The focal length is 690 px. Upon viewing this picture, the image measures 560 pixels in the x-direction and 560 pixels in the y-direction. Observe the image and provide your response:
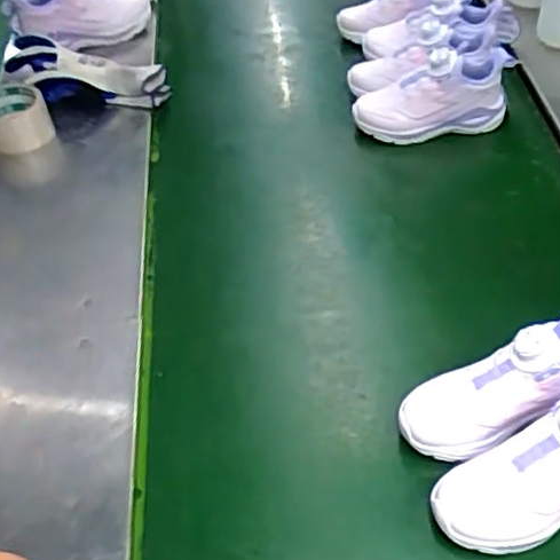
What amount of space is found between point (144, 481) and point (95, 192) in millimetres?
496

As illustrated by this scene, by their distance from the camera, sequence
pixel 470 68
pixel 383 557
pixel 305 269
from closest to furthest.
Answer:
pixel 383 557 → pixel 305 269 → pixel 470 68

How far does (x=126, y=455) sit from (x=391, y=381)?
281 mm

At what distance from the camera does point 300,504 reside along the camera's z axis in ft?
2.09

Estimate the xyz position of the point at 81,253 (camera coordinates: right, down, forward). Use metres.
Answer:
(-0.250, -0.031, 0.907)

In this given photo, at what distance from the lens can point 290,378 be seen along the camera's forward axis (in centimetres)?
75.2

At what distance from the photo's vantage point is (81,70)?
1.10 metres

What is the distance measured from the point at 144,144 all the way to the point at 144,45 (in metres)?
0.30

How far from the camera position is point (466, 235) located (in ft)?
2.94

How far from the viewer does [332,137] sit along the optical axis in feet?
3.56

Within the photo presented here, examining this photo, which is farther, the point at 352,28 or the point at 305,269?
the point at 352,28

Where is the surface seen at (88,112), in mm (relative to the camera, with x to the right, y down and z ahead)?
(-292, -254, 1125)

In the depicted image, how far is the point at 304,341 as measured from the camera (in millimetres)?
783

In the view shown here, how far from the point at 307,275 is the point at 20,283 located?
0.34m

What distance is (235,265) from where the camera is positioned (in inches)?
35.30

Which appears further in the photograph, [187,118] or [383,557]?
[187,118]

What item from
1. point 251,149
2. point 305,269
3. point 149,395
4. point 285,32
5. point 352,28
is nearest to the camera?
point 149,395

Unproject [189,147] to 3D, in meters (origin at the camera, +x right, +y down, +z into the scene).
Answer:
(-0.139, -0.203, 1.116)

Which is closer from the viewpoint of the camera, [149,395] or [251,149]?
[149,395]

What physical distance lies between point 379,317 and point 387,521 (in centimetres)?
25.5

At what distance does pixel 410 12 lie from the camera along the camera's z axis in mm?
1165

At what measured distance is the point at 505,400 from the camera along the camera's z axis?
622 mm

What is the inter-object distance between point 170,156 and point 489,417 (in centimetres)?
68.0
